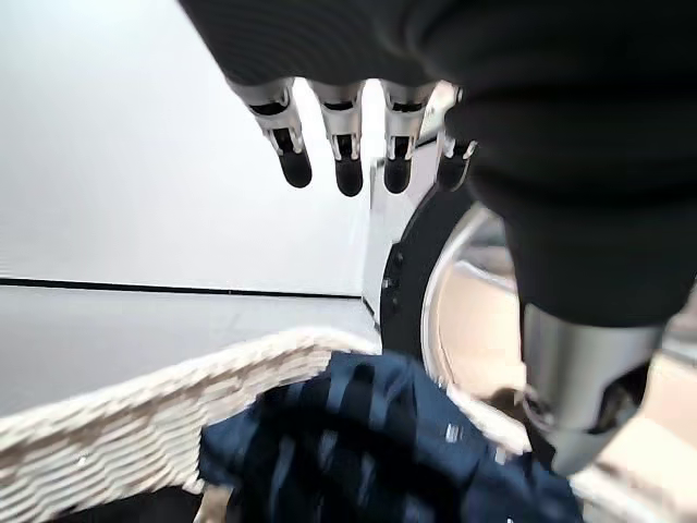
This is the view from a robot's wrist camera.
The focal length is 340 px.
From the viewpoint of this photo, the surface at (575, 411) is 7.8cm away.
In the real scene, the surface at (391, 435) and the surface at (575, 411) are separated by 6.0cm, point to point.
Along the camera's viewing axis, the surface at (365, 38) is 6.5cm out.
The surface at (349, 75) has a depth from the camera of 7.7cm.
